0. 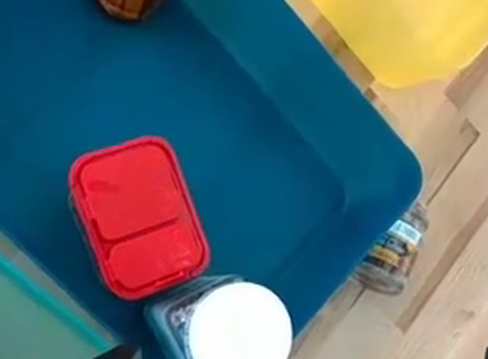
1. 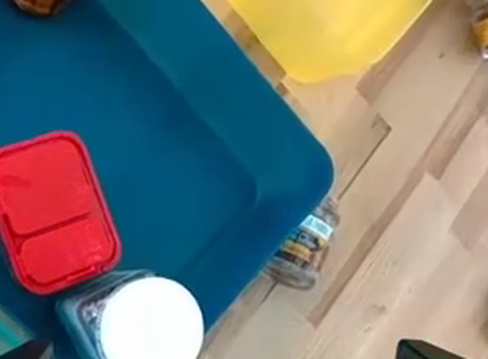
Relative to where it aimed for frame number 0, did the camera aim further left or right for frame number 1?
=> Right.
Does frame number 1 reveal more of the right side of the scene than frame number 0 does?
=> Yes.
